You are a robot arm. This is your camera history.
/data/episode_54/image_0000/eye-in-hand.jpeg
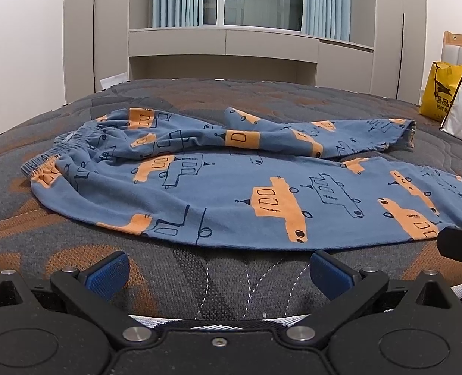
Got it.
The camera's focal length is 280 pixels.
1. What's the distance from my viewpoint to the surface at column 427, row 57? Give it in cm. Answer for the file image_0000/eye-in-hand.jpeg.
Approximately 168.0 cm.
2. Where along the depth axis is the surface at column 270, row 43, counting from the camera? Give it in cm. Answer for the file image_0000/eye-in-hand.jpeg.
About 171.2 cm.
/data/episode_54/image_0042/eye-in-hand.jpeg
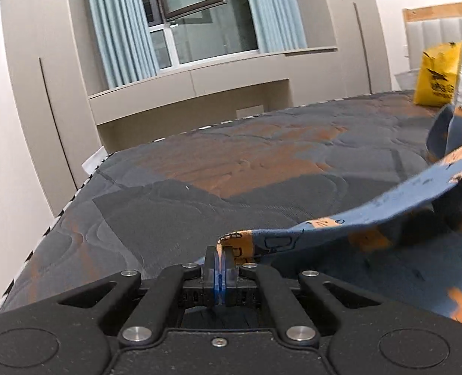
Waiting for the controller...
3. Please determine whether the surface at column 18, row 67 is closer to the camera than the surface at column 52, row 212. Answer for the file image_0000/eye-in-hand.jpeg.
no
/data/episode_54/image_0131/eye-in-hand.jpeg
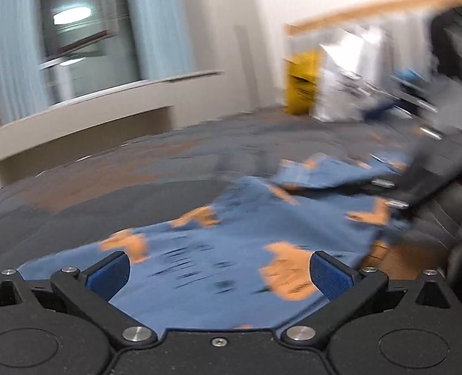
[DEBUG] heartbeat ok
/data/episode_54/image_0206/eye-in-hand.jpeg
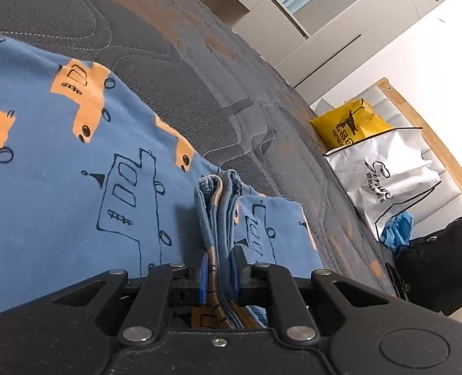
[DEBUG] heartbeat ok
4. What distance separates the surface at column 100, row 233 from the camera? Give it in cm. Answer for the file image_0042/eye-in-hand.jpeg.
Roughly 47.7 cm from the viewpoint.
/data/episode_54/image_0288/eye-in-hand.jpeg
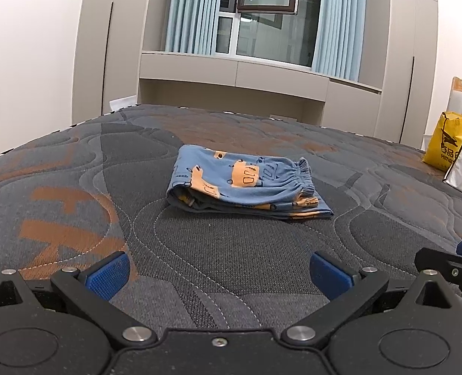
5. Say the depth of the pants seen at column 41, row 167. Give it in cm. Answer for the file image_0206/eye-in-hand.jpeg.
The camera is 11.3 cm from the pants seen at column 41, row 167.
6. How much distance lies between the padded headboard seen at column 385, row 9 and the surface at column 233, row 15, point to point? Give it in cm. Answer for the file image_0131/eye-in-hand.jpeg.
128.3 cm or so.
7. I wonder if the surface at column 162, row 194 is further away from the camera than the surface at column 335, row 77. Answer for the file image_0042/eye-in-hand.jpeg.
no
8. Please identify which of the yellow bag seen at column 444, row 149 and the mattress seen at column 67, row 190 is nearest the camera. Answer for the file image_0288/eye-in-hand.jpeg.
The mattress.
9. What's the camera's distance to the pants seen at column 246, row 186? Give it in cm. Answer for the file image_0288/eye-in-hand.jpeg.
Estimated at 38.6 cm.
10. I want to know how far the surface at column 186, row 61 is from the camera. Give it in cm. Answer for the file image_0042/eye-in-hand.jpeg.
About 221.6 cm from the camera.
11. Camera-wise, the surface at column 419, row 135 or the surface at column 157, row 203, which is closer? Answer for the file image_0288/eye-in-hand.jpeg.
The surface at column 157, row 203 is closer.
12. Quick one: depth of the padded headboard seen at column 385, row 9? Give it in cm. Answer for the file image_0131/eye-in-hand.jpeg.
It's roughly 110.9 cm from the lens.
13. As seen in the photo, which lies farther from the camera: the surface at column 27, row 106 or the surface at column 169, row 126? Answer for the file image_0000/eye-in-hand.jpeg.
The surface at column 27, row 106.
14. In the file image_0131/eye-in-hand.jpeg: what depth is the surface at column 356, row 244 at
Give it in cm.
Approximately 21.4 cm.
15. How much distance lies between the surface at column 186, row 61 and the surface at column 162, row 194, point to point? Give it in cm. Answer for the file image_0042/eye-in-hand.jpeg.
approx 197.0 cm
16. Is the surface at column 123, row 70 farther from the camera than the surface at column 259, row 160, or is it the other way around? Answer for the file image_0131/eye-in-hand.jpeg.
The more distant is the surface at column 123, row 70.
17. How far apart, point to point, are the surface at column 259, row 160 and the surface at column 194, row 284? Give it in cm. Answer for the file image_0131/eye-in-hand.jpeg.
39.6 cm
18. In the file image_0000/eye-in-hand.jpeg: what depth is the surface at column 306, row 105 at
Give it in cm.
Depth: 81.8 cm.
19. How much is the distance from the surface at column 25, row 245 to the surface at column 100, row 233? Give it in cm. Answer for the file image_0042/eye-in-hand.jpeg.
It comes to 126.4 cm.
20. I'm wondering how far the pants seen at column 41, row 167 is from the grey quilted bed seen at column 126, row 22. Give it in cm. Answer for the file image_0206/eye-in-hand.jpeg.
Best guess: 32.5 cm.
